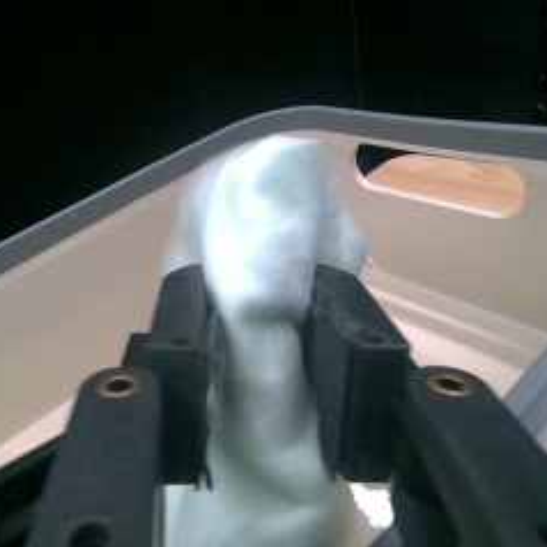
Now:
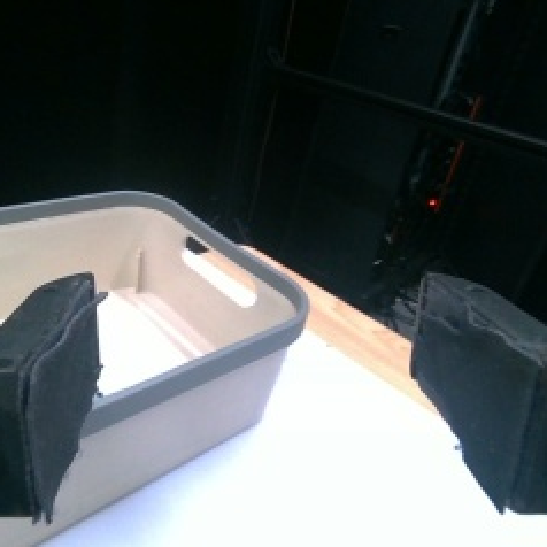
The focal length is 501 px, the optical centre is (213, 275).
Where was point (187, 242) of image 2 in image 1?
[358, 155]
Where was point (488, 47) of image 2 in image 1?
out of view
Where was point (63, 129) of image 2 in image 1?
[140, 122]
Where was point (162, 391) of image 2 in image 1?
hidden
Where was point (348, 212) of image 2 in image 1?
[482, 94]
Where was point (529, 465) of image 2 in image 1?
on the gripper
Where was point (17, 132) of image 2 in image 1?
[97, 141]
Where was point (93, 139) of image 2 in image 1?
[173, 120]
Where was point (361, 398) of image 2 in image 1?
out of view
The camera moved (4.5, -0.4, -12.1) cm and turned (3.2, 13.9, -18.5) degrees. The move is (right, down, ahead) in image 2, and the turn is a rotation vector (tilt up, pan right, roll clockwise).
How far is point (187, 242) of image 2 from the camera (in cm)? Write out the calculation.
Same point in image 1: (358, 155)
Lens distortion: small
Corrected for the turn = (358, 155) rotated by (-3.2, -13.9, 18.5) degrees = (258, 219)
Parallax in x = 258 - 187 = 71 px
Pixels from centre = 258 - 213 = 45 px
Depth = (focal length * move right - pixels from centre * move ahead) / parallax = (501 * 4.5 - 45 * (-12.1)) / 71 = (2254.5 - (-544.5)) / 71 = 2799 / 71 = 39.4 cm
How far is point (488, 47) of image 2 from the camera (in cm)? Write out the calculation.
Same point in image 1: out of view, so can't triangulate
Depth by eye: about 160.0 cm
